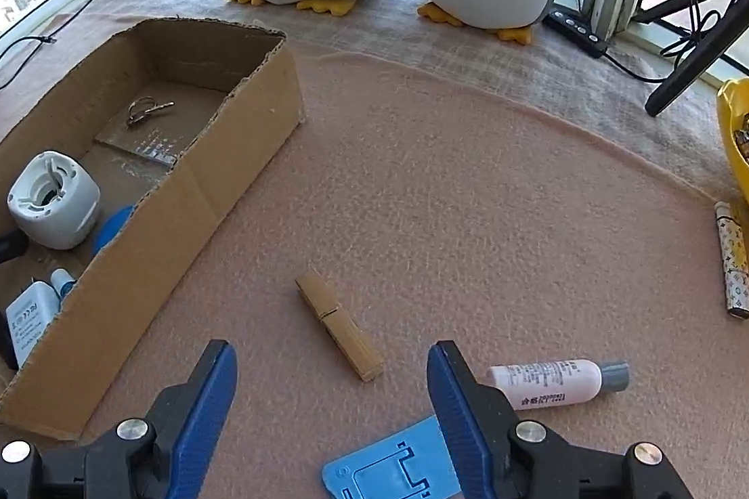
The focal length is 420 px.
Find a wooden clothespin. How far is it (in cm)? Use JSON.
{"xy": [339, 334], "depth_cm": 18.5}
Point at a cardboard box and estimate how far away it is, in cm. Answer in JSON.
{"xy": [194, 184], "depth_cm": 19.6}
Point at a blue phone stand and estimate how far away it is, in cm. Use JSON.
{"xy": [387, 479], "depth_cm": 15.5}
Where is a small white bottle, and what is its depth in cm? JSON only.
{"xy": [559, 382], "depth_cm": 15.2}
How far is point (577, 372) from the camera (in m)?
0.153
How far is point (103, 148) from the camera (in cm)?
28.7
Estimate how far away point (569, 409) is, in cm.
16.2
